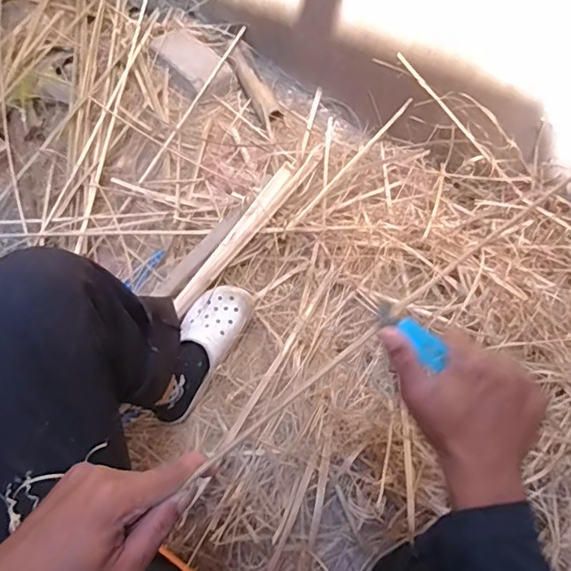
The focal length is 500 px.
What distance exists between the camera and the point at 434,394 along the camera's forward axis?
356 millimetres

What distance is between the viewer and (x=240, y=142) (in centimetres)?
111.8

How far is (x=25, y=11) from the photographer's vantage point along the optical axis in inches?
48.39

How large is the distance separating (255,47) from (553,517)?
1.145 metres

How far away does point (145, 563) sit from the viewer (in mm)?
299

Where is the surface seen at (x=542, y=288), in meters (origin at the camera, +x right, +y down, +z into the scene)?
(0.444, 0.005, 0.868)

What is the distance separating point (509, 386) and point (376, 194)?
2.197 ft

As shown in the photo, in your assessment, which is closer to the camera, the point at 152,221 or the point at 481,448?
the point at 481,448

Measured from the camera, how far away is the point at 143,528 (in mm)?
309

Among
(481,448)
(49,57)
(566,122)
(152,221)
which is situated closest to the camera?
(481,448)

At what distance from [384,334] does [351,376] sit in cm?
53.7

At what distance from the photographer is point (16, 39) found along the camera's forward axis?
117.8cm

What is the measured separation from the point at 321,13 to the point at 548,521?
100.2cm

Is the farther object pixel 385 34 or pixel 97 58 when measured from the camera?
pixel 97 58

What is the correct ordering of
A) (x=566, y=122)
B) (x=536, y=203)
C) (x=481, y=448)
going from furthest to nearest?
(x=536, y=203), (x=566, y=122), (x=481, y=448)

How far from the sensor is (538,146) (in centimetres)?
87.5

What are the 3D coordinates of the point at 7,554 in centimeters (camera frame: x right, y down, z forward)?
(-15.9, 15.4, 28.8)

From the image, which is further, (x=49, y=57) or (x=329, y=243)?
(x=49, y=57)

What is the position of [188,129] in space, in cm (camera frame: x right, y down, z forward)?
(-21.8, -35.2, 113.7)

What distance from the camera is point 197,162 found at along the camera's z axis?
1.111 metres

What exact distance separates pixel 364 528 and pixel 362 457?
4.26 inches

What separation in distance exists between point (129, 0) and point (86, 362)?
3.766 feet

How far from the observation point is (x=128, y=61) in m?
1.185
